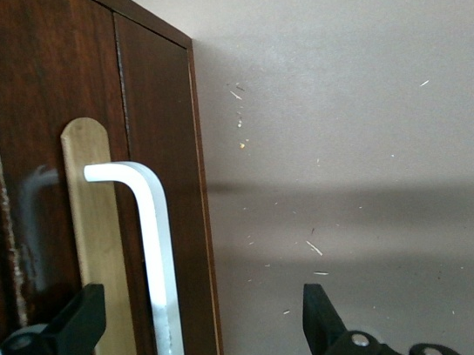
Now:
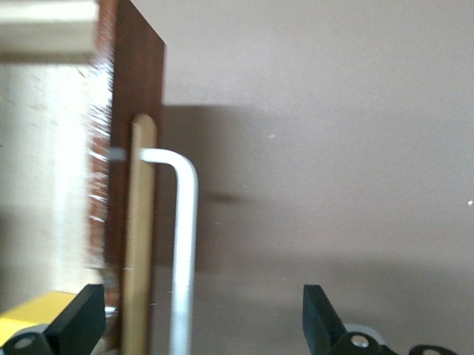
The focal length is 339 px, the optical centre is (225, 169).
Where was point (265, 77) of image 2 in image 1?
[409, 0]
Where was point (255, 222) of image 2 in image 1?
[415, 199]
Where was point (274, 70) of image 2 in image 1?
out of view
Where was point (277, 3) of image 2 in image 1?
out of view
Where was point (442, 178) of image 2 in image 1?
out of view
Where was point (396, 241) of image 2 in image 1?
out of view
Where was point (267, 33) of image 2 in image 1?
out of view
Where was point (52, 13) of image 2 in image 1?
out of view
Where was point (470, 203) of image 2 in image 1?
out of view
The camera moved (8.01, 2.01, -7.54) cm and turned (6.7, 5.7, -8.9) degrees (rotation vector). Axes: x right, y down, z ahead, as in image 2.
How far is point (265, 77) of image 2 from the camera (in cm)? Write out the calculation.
In image 1: (409, 0)
Lens distortion: small
Corrected for the turn = (409, 0) rotated by (-6.7, -5.7, 8.9) degrees = (379, 78)
Disparity in x = 379 - 265 = 114 px
Pixels from centre = 379 - 225 = 154 px
Depth = (focal length * move right - pixels from centre * move ahead) / disparity = (339 * 8.01 - 154 * (-7.54)) / 114 = (2715.39 - (-1161.16)) / 114 = 3876.55 / 114 = 34.0 cm
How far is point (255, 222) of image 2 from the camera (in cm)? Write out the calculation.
In image 1: (415, 199)
Lens distortion: small
Corrected for the turn = (415, 199) rotated by (-6.7, -5.7, 8.9) degrees = (367, 263)
Disparity in x = 367 - 255 = 112 px
Pixels from centre = 367 - 225 = 142 px
Depth = (focal length * move right - pixels from centre * move ahead) / disparity = (339 * 8.01 - 142 * (-7.54)) / 112 = (2715.39 - (-1070.68)) / 112 = 3786.07 / 112 = 33.8 cm
